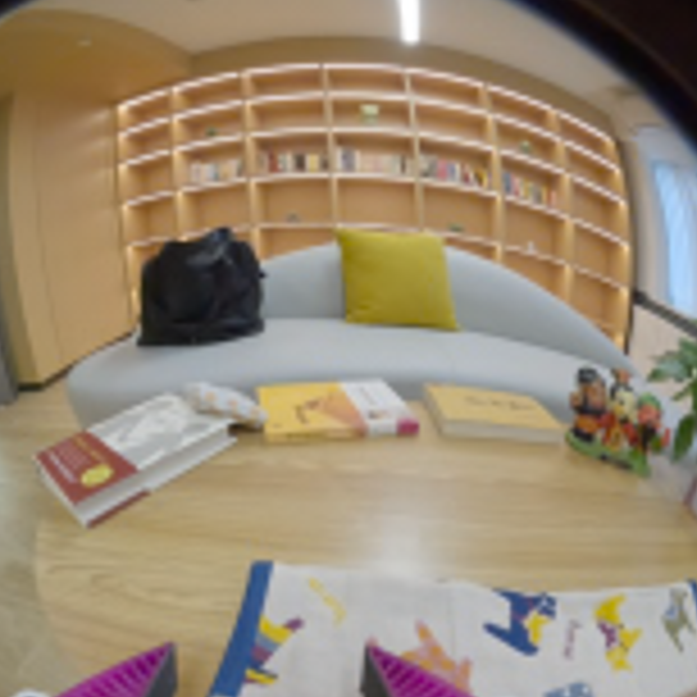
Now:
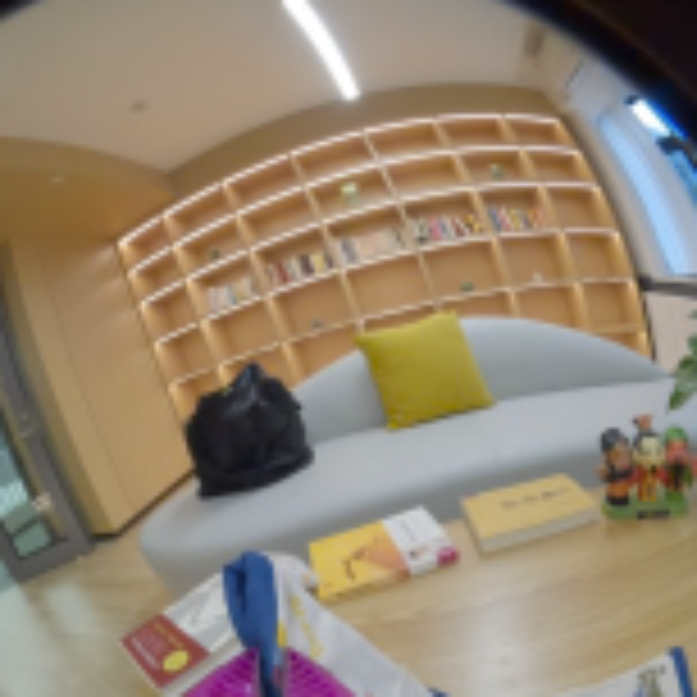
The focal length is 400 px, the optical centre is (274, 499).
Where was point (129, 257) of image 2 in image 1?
[125, 120]
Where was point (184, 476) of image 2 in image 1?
[121, 336]
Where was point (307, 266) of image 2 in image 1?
[300, 163]
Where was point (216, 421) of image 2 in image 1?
[177, 266]
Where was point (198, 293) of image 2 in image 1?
[181, 165]
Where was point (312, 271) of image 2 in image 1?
[304, 168]
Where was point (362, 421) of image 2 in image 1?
[320, 309]
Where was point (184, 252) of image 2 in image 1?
[181, 126]
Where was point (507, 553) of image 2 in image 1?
[468, 442]
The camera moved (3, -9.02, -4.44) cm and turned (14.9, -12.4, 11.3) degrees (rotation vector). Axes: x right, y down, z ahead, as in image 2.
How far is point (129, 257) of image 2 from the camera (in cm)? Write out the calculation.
Match in image 1: (125, 120)
Lens distortion: too large to triangulate
Estimated depth: about 273.6 cm
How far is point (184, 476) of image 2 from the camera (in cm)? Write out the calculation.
Match in image 1: (121, 336)
Lens distortion: too large to triangulate
Estimated depth: about 325.5 cm
